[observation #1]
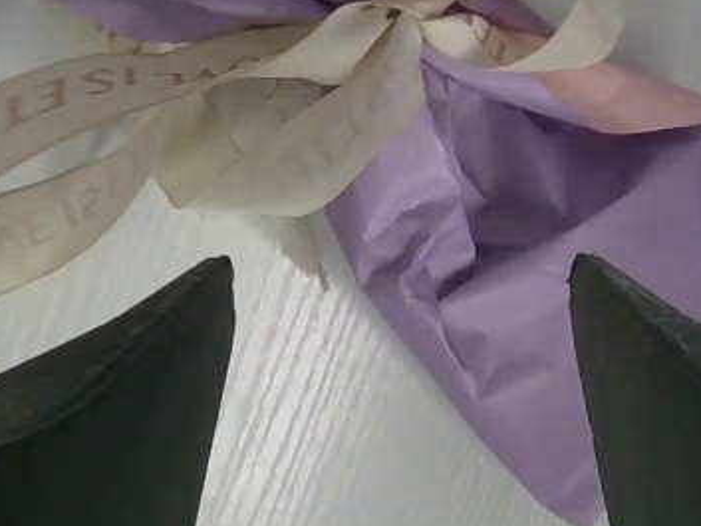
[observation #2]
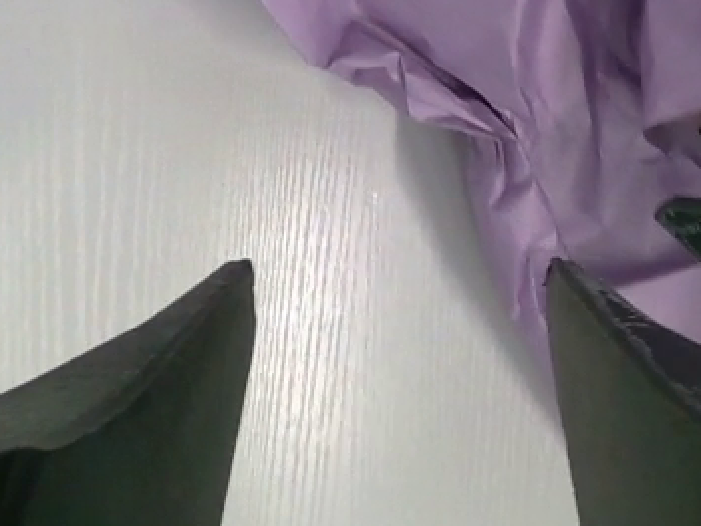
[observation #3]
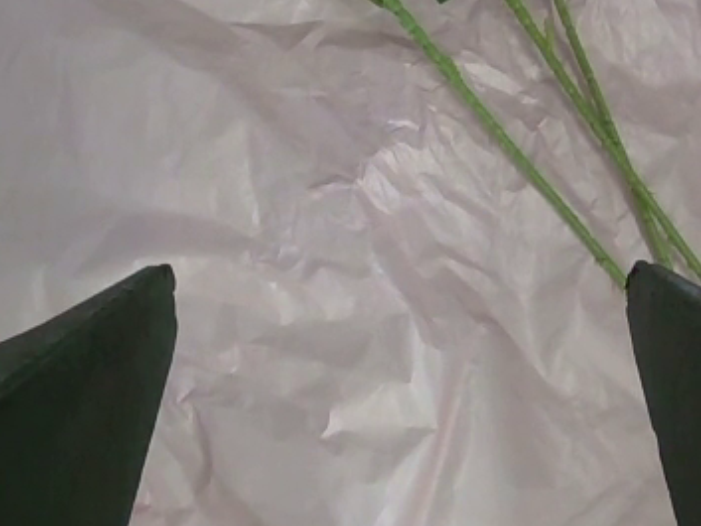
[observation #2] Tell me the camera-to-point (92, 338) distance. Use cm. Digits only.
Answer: 28.9
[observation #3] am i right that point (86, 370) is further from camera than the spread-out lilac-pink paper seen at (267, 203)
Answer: no
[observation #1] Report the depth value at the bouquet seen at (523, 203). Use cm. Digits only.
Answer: 23.0
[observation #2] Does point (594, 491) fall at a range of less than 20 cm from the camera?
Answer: yes
